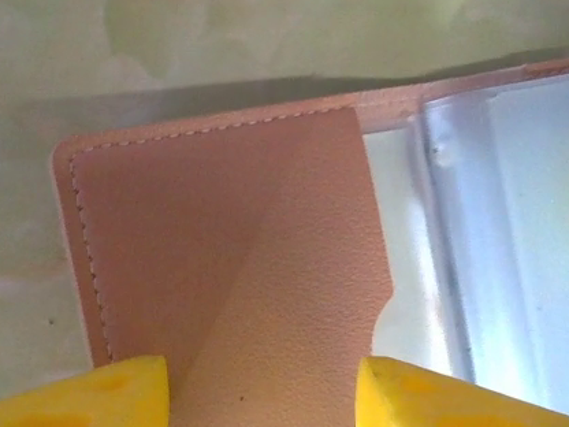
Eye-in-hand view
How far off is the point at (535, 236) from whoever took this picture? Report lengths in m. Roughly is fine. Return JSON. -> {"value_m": 0.12}
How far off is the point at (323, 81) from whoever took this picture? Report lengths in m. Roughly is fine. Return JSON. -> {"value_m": 0.12}
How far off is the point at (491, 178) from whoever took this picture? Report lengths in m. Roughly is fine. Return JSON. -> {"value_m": 0.12}
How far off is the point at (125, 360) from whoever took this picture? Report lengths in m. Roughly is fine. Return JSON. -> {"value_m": 0.10}
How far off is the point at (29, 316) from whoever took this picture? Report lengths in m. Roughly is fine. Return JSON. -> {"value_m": 0.10}
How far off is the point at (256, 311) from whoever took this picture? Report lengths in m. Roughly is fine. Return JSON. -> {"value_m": 0.11}
